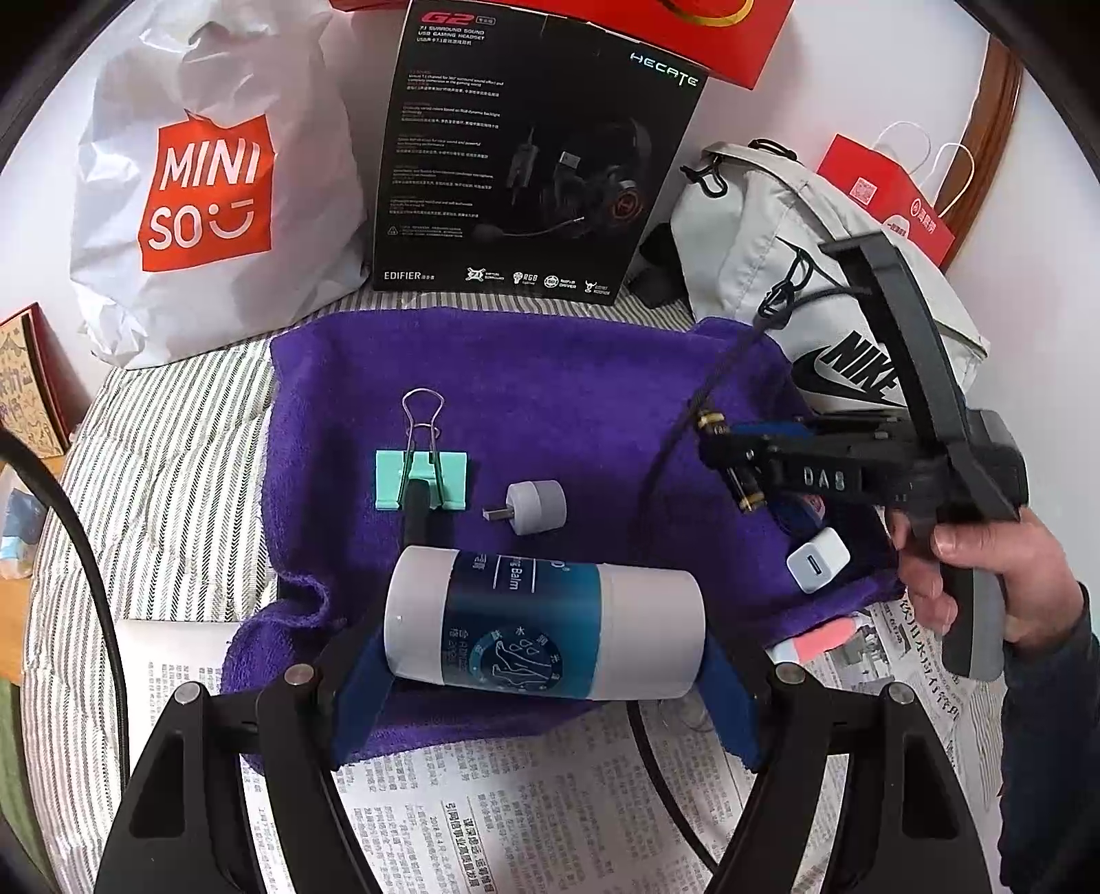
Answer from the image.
Input: Pulling the white charger toward the side edge of the photo it's closest to: right or left?
Output: right
Input: Imagine walking toward the camera from a point far beyond both objects along its line of sight. Which would you reach second, the balm bottle at pixel [544, 623] or the green binder clip?
Output: the balm bottle
Input: Would it be a mistake to say the balm bottle at pixel [544, 623] is farther from the camera than the white charger?
Output: yes
Input: Moving the white charger the least distance sideways to touch a side border, which border, right or left, would it touch?
Output: right
